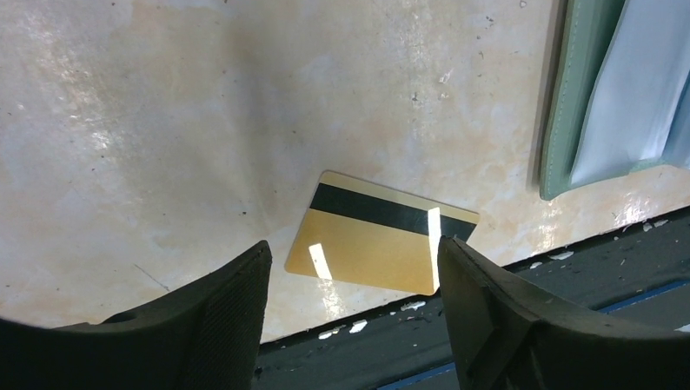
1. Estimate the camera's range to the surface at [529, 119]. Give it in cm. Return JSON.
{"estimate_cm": 16.4}
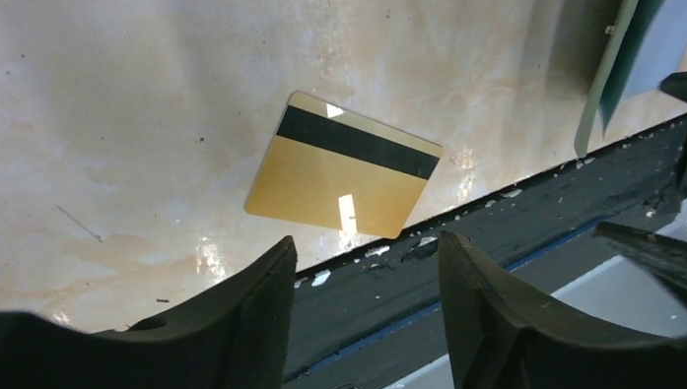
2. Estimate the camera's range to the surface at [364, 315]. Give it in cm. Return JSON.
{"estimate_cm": 24.0}
